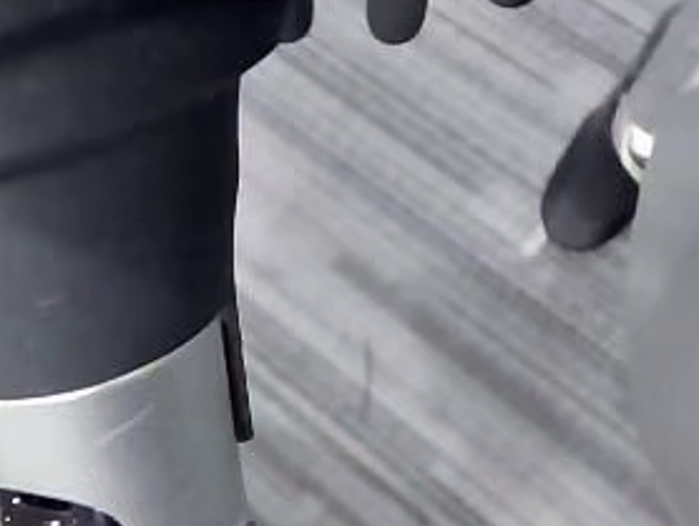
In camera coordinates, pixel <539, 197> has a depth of 0.62 meters.
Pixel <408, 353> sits 0.68 meters from the camera.
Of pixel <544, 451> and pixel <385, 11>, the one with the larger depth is pixel <544, 451>.
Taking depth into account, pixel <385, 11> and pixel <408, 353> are 0.50 meters apart.
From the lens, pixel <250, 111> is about 0.68 meters away.
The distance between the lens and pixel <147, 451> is 0.07 meters.
